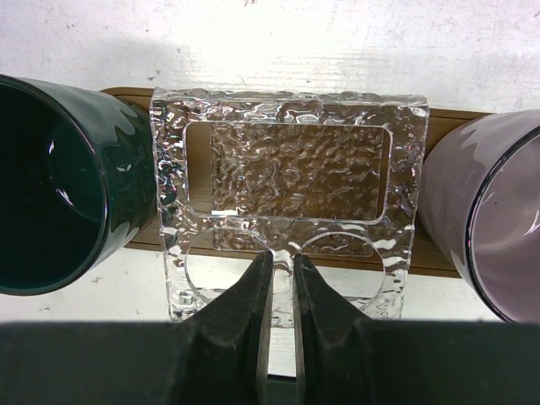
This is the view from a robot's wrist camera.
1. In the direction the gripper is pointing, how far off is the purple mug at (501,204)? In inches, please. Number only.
2.2
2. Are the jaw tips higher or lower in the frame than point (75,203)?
lower
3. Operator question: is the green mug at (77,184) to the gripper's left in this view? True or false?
true
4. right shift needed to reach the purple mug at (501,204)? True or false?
true
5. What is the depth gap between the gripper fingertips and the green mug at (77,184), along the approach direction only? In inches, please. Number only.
2.9
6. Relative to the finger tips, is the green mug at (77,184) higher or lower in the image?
higher
